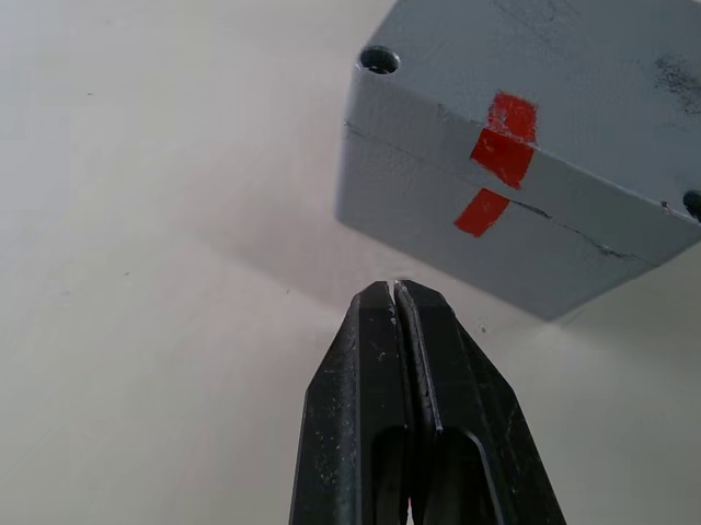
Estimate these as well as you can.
Prompt: What's the depth to the lid located at (571, 66)?
Response: 9.4 cm

Prompt: camera distance: the surface at (473, 236) less than the surface at (412, 62)?
Response: No

Prompt: Along the viewing direction, how far away is the surface at (509, 20)?
Response: 9.8 cm

Prompt: Along the viewing direction, how far away is the surface at (265, 197)?
Response: 13.8 cm

